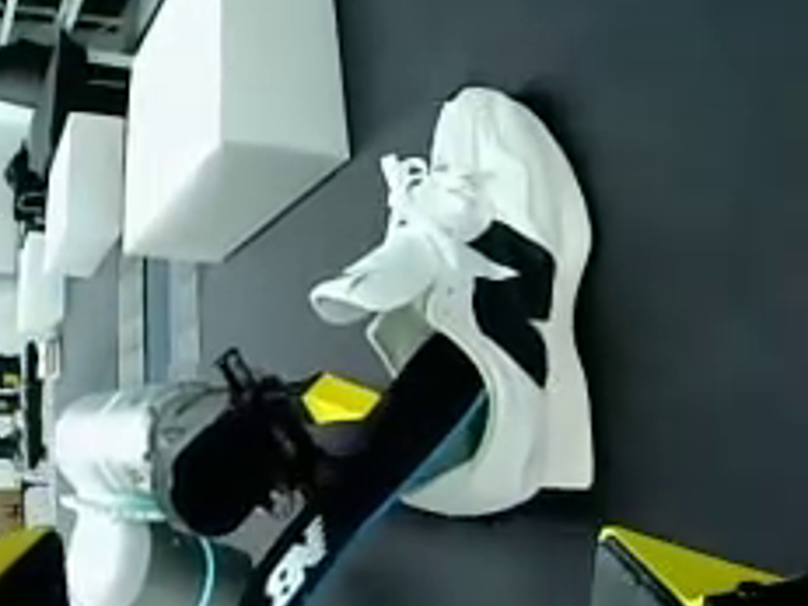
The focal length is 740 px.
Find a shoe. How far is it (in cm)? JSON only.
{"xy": [477, 267], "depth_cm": 44.0}
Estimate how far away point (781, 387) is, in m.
0.325
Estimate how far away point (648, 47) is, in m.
0.413
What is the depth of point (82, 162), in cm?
171.6
